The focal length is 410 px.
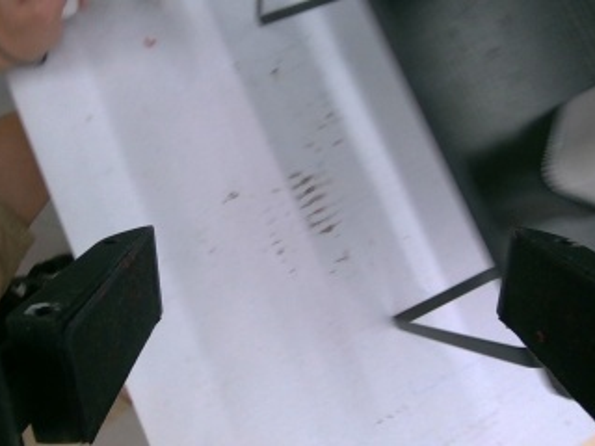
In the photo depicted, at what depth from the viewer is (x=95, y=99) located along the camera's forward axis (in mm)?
408

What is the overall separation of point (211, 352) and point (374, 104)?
0.311m

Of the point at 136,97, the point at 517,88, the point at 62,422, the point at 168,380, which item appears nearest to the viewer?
the point at 62,422

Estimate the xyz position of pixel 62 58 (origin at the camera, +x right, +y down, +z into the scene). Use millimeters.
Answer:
(-242, -170, 410)

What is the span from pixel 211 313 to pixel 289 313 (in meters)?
0.077

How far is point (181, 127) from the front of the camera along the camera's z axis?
0.415 meters

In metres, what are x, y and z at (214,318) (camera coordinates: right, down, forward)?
(-0.081, 0.093, 0.393)

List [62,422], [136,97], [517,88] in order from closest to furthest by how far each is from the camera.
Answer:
[62,422], [517,88], [136,97]

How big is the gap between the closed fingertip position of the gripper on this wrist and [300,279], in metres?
0.301

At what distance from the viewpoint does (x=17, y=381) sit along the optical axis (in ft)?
0.198

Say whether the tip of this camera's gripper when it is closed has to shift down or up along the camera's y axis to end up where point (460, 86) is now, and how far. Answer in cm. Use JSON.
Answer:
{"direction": "up", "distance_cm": 8.1}

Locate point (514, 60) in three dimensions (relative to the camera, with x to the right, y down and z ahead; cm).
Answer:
(12.1, -9.1, 22.7)

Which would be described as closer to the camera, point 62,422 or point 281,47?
point 62,422

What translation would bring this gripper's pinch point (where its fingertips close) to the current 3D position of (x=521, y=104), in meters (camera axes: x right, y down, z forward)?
(0.116, -0.072, 0.111)

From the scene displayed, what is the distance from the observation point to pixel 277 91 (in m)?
0.435

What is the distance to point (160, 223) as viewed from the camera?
15.70 inches

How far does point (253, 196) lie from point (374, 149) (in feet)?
0.461

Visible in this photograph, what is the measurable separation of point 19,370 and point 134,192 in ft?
1.194

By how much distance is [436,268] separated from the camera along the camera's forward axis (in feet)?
1.409

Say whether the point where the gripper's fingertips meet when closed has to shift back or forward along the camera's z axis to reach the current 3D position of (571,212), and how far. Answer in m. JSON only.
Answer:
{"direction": "forward", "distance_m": 0.104}

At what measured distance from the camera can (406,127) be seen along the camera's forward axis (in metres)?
0.448

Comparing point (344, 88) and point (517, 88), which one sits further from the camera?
point (344, 88)

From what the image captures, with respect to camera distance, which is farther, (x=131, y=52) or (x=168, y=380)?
(x=131, y=52)

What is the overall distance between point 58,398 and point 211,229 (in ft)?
1.141

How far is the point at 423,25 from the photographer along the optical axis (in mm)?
224

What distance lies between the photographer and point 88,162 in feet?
1.306

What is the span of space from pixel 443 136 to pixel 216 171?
25.4cm
